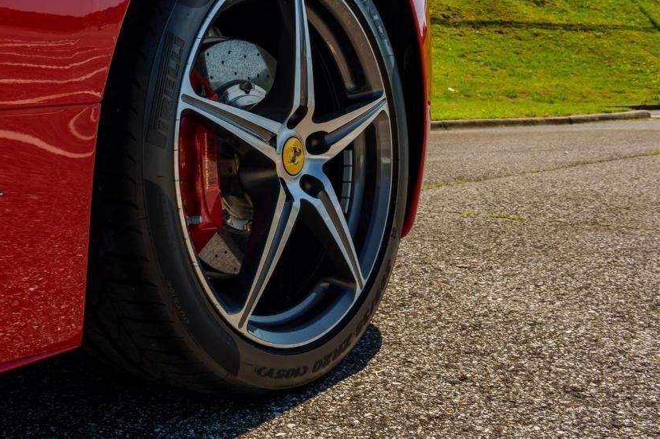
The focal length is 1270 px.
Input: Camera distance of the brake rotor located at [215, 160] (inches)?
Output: 78.2in.
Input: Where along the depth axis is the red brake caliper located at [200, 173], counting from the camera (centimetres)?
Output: 194.3cm.
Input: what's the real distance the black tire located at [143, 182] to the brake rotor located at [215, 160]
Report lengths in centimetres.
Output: 25.0cm.
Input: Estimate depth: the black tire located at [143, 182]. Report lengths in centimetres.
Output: 175.6cm.
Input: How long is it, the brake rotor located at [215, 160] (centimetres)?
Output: 39.6cm.
